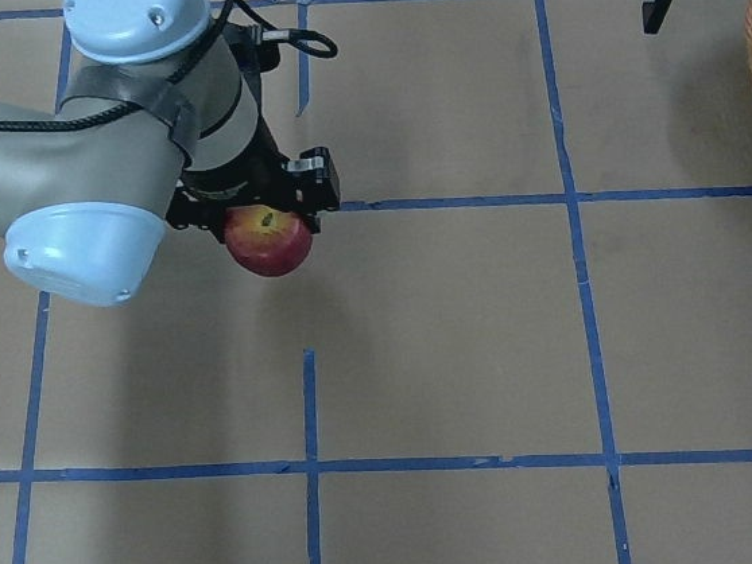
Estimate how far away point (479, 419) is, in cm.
79.5
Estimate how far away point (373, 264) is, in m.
0.858
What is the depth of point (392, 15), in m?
0.965
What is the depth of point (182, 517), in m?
0.772
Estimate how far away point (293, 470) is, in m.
0.782
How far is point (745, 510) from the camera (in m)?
0.751
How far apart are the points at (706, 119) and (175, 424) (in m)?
0.574
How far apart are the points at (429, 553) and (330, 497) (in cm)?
8.9
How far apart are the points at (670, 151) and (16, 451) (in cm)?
65.3
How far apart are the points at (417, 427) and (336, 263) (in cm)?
16.4
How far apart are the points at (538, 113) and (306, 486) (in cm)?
41.7
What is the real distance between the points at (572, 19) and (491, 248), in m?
0.267
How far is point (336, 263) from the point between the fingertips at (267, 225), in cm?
9.4
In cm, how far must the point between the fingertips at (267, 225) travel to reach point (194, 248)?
10.1
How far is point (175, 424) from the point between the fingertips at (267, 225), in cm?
18.8
